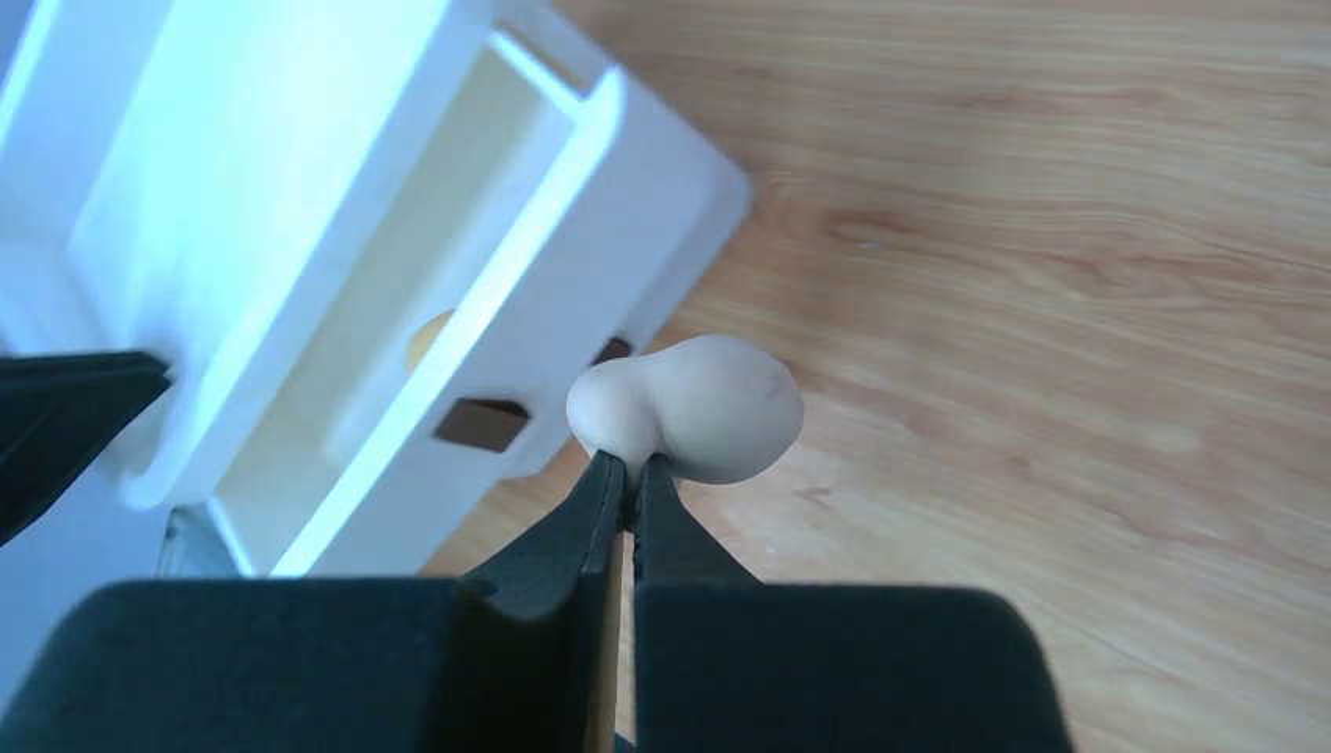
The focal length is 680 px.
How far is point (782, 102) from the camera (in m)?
0.421
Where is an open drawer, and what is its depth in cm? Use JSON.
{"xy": [393, 347], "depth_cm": 35.0}
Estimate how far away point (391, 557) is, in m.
0.306
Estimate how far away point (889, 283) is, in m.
0.385
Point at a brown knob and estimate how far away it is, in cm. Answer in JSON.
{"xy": [485, 421], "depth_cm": 26.9}
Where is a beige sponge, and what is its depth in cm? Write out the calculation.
Location: (699, 405)
Edge pixels: (583, 446), (797, 387)
Size in the image = sqrt((797 - 583)^2 + (446 - 387)^2) = 222 px
Actual size ≈ 4.7 cm
Depth = focal length * actual size / size in the image = 680 * 4.7 / 222 = 14.4 cm
